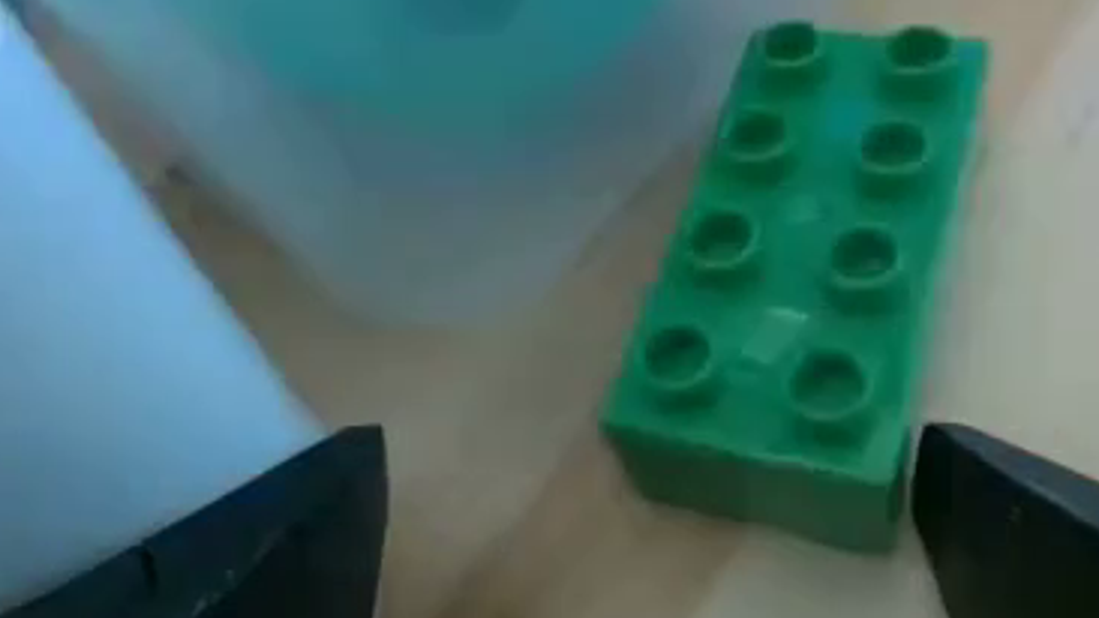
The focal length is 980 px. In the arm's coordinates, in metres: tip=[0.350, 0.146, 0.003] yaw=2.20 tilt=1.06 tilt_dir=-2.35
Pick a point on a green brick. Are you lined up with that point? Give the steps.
Green brick: pixel (797, 280)
Where the gripper would land, going straight down: (670, 472)
Gap right in the image ≈ 0.017 m
Gap up in the image ≈ 0.017 m
Image right, in the arm's axes = (cos(yaw), sin(yaw)) = (cos(2.20), sin(2.20)) = (-0.589, 0.808)
Image up, in the arm's axes = (-sin(yaw), cos(yaw)) = (-0.808, -0.589)
Move = gap right × image right + gap up × image up = 0.017 × (-0.589, 0.808) + 0.017 × (-0.808, -0.589) = (-0.024, 0.004) m
Target = tip + move = (0.350, 0.146) + (-0.024, 0.004) = (0.326, 0.150) m
Length of the move = √((-0.024)² + 0.004²) = 0.024 m
Lined up (within 0.02 m)? 0.024 ≥ 0.02, so no
